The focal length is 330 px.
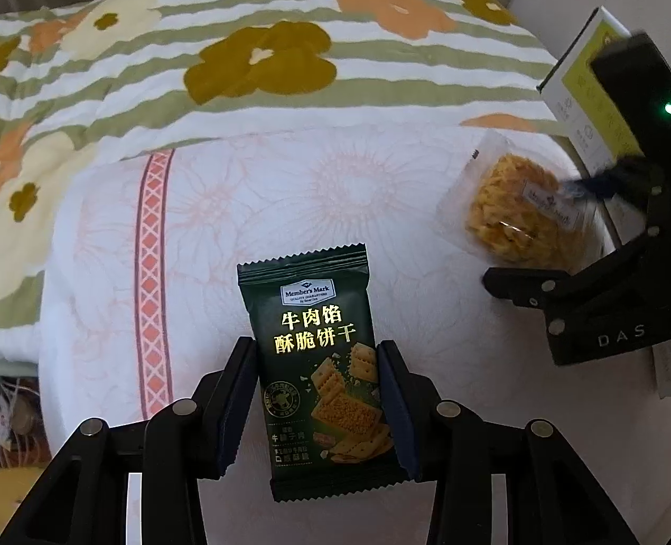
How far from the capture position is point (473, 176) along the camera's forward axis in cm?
19.2

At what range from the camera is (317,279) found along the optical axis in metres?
0.12

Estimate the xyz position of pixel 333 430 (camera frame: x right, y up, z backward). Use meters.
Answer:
(0.000, -0.055, -0.104)

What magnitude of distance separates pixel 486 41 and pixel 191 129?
0.72 m

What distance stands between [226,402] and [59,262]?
14.4 centimetres

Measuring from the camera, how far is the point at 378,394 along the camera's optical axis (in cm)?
10.9

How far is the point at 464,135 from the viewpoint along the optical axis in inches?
8.11

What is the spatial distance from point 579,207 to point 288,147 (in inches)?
7.58

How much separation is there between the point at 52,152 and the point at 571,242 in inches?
24.63

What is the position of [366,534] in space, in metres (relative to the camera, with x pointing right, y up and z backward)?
(0.017, -0.125, -0.117)

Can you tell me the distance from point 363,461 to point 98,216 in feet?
0.60

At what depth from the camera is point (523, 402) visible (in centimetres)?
14.7

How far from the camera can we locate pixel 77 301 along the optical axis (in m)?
0.13

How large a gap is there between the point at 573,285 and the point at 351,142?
147 mm

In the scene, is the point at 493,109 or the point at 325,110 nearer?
the point at 325,110

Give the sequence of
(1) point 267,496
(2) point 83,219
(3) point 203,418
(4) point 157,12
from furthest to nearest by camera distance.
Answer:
1. (4) point 157,12
2. (2) point 83,219
3. (1) point 267,496
4. (3) point 203,418

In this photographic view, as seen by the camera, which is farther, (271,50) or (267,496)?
(271,50)

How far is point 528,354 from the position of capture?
0.16m

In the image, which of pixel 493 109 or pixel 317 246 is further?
pixel 493 109

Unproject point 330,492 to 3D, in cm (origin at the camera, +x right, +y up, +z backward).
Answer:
(-0.1, -7.7, -9.5)

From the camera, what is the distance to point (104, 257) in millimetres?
142

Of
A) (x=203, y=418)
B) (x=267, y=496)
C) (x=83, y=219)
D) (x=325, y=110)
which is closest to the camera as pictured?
(x=203, y=418)

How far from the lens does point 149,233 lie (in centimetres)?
15.0
